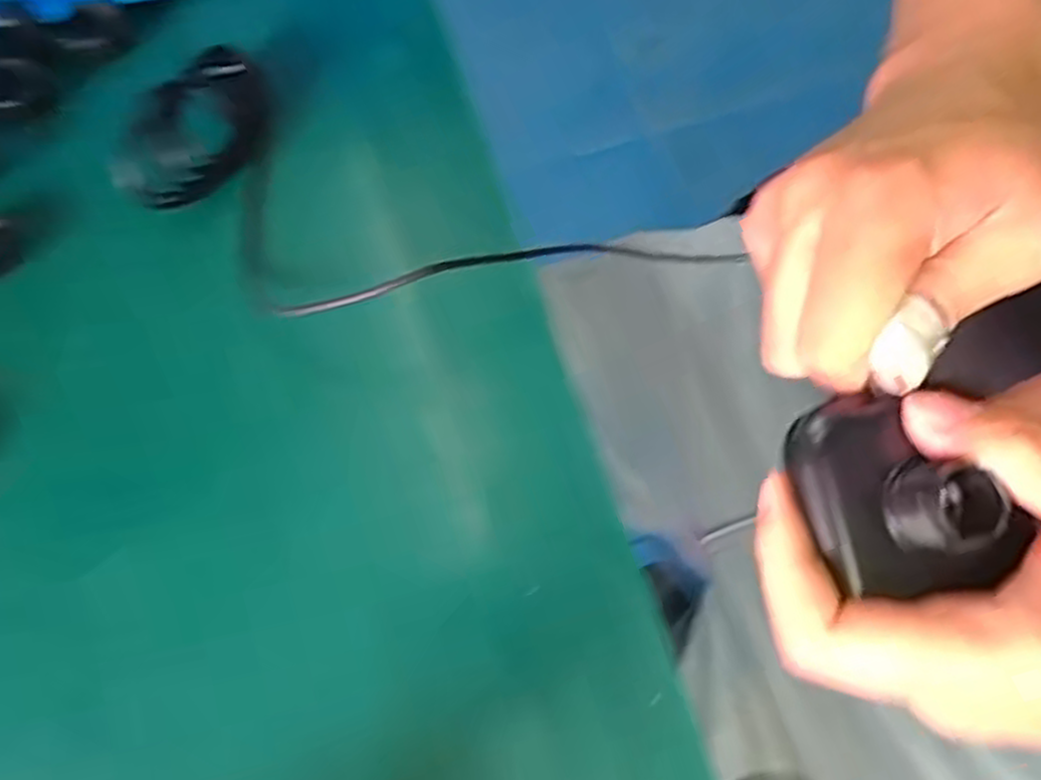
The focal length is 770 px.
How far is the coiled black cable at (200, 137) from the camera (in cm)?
31.1
